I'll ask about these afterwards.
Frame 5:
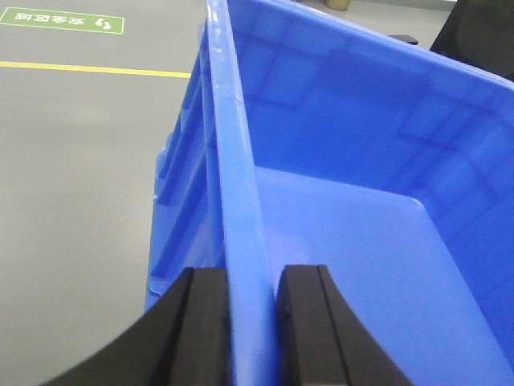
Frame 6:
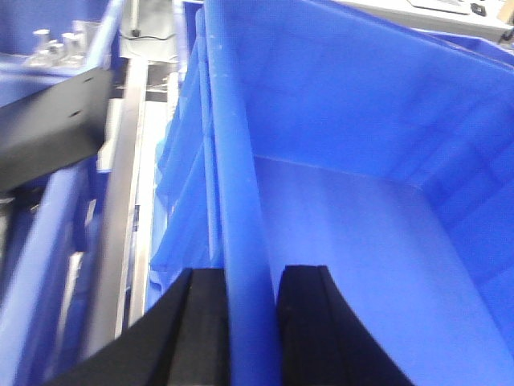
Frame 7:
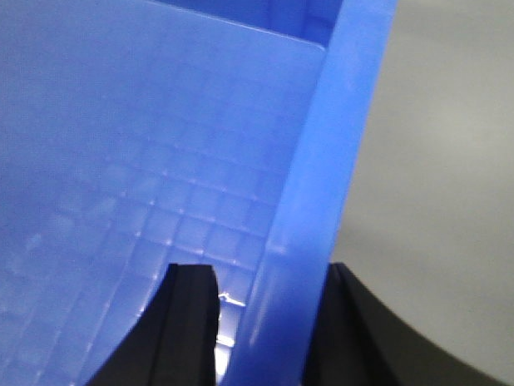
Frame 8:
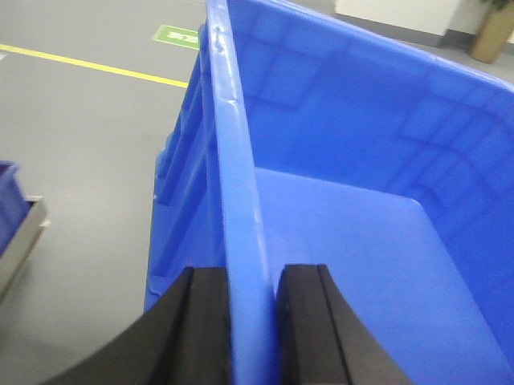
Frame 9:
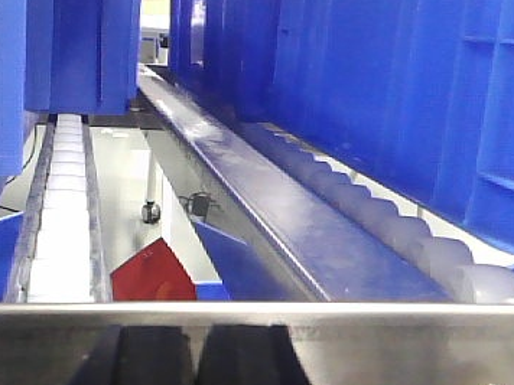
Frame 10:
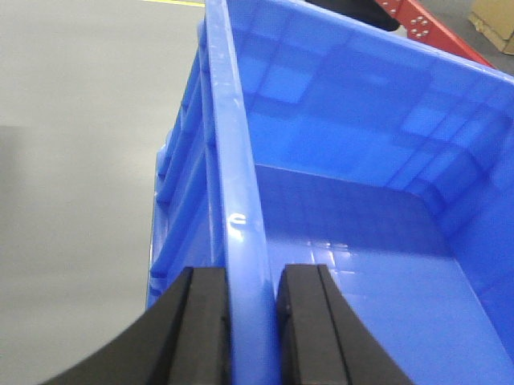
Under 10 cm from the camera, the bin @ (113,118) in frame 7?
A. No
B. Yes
A

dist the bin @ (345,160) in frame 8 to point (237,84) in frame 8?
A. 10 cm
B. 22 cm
B

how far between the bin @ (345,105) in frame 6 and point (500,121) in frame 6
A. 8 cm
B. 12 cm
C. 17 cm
C

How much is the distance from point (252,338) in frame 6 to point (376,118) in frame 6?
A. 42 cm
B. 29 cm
B

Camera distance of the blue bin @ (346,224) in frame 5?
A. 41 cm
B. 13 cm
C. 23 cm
A

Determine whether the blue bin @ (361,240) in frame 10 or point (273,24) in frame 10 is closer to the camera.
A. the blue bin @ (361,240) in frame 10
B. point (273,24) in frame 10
B

